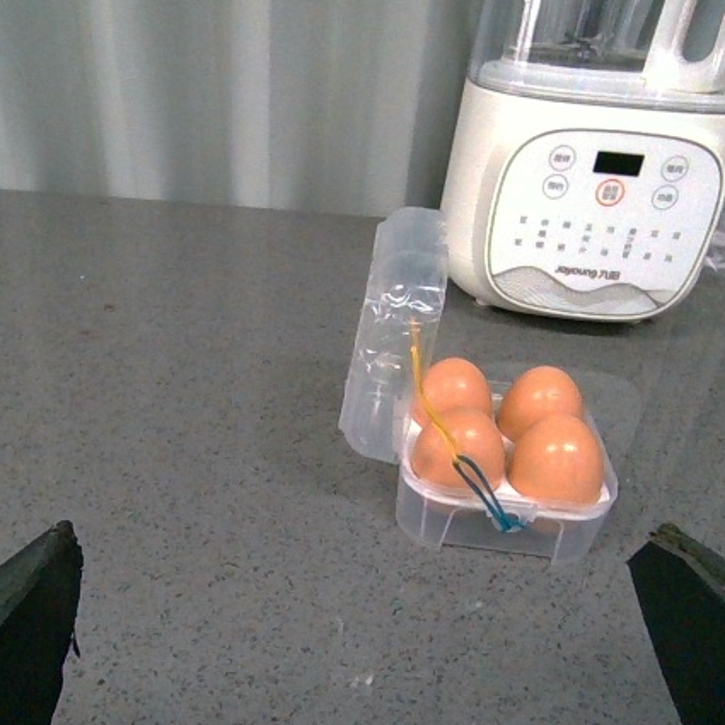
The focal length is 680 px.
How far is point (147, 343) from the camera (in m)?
0.49
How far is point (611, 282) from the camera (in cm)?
50.2
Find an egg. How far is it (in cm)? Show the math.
Location: (556, 463)
Edges: (510, 458), (603, 458)
Apparent size = 603 − 510 = 93 px
Real size ≈ 4.1 cm
Distance from the camera = focal length × real size / apparent size = 680 × 4.1 / 93 = 30.0 cm
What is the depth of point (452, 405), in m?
0.34
